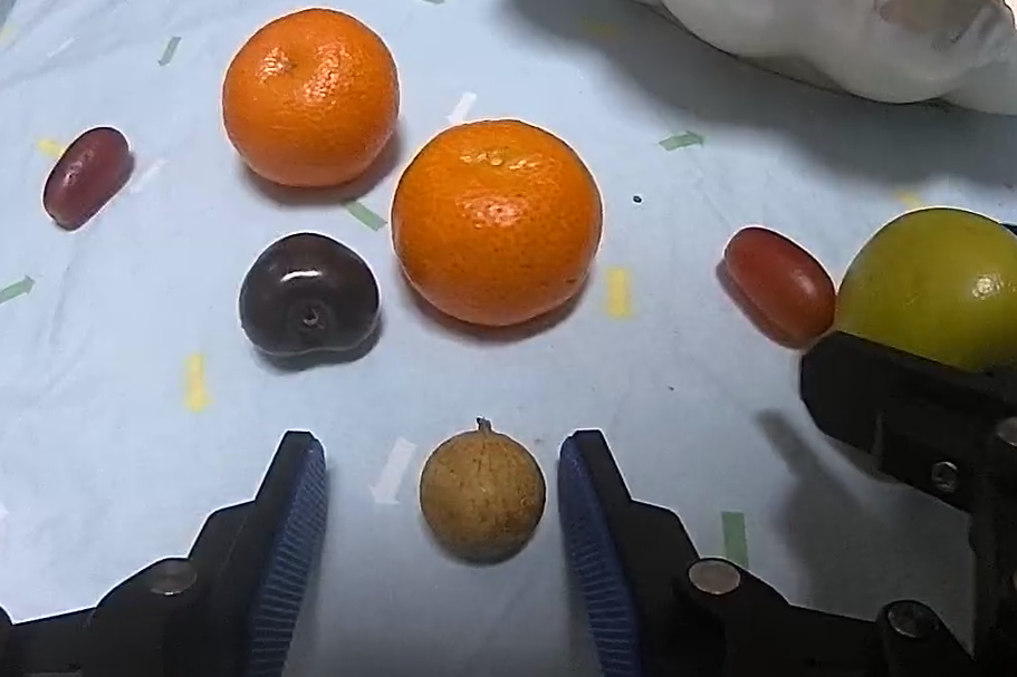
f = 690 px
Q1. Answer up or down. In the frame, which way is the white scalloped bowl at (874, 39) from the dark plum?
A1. up

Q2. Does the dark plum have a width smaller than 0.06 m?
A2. Yes.

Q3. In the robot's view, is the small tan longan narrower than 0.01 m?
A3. No.

